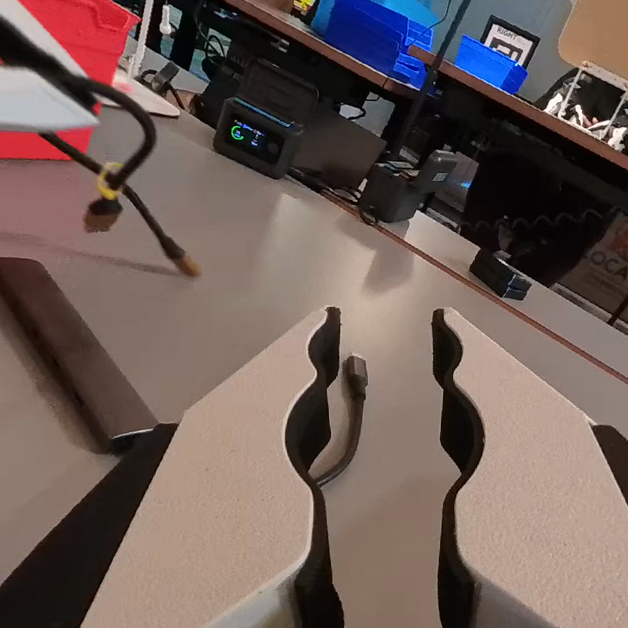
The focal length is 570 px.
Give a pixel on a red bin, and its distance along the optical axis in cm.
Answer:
(61, 15), 35.9 cm

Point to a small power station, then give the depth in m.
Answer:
(256,139), 0.585 m

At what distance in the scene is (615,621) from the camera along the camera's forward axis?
0.190 ft

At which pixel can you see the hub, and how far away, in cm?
(68, 346), 24.4 cm

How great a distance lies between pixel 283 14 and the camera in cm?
212.0

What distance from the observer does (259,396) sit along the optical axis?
103 mm

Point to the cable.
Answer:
(150, 132)

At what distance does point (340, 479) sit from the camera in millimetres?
241

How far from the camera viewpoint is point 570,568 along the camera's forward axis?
0.212 feet

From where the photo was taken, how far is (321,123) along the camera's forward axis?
0.714 meters

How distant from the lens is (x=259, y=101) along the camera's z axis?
2.051 ft
